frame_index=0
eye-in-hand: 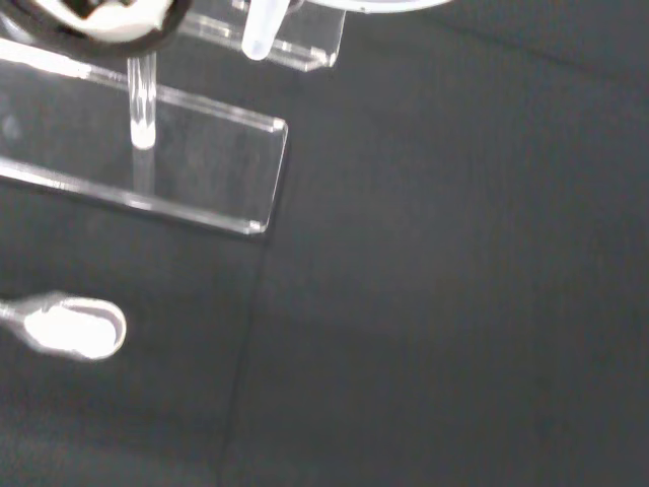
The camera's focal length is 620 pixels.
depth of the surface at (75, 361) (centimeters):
38.6
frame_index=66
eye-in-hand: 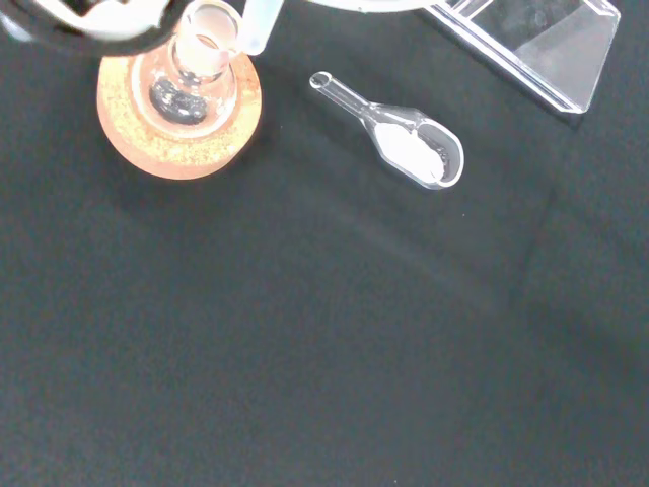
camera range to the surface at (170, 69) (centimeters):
28.5
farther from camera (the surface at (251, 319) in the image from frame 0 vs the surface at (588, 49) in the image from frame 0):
surface at (588, 49) in the image from frame 0
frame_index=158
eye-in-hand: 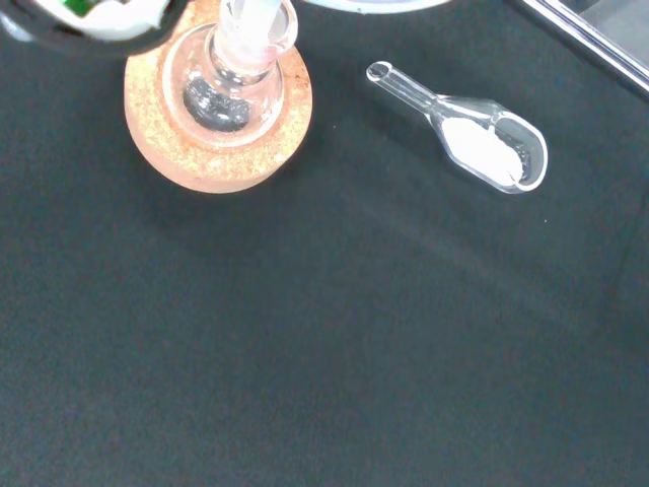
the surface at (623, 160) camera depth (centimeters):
36.3
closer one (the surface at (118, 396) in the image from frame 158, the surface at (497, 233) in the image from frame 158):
surface at (118, 396) in the image from frame 158
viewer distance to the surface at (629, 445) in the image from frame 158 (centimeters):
34.2
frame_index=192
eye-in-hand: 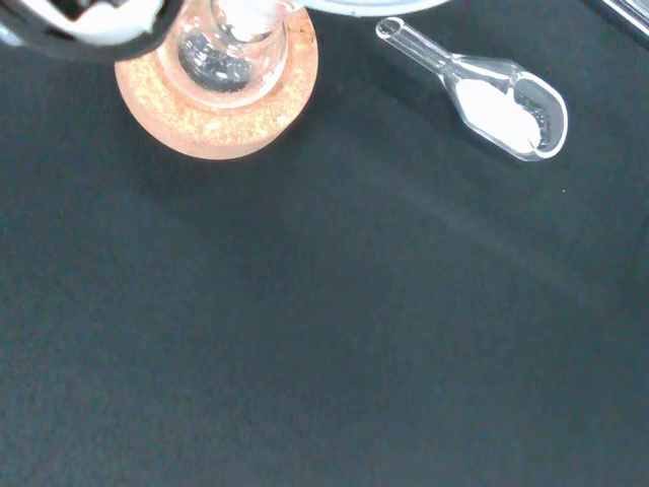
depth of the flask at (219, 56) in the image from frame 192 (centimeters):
23.1
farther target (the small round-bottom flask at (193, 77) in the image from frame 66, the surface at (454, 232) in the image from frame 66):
surface at (454, 232) in the image from frame 66
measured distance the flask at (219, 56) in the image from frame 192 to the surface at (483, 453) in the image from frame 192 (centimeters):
21.4
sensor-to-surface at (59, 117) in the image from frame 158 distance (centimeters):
26.6
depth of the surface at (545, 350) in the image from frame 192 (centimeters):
31.1
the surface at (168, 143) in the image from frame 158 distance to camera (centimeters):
25.3
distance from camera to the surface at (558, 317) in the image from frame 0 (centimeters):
49.7
